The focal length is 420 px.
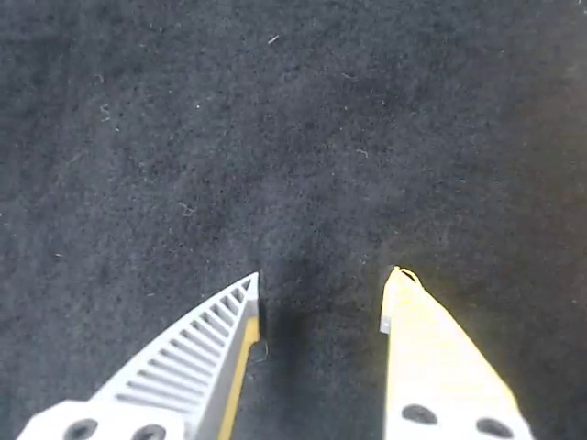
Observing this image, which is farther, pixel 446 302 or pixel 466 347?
pixel 446 302

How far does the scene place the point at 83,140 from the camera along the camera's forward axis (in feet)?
0.479

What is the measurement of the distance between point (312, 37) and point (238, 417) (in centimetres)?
12.8

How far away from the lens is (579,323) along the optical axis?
12.8 centimetres

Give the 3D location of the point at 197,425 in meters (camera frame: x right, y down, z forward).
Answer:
(-0.015, 0.036, 0.073)

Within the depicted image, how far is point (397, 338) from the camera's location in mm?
97

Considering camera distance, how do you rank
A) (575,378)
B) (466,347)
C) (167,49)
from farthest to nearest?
(167,49) → (575,378) → (466,347)

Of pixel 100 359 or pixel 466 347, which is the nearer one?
pixel 466 347

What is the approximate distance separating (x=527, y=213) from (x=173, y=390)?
0.116 m

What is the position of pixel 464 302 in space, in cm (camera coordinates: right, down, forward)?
(5.6, 2.7, 13.1)

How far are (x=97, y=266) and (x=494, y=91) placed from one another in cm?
14.4

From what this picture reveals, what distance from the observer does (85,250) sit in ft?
0.463

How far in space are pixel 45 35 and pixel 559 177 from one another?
18.3cm

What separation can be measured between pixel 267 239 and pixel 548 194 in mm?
90

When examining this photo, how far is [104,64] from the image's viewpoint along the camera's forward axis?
0.149m

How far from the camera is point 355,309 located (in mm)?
133

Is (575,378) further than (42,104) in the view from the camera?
No

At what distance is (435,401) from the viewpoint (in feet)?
0.250

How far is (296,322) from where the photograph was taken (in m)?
0.133

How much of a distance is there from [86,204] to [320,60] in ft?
0.309

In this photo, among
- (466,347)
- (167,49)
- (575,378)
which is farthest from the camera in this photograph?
(167,49)

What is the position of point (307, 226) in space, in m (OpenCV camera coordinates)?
(0.008, 0.004, 0.137)

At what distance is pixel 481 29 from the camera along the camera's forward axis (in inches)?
5.54
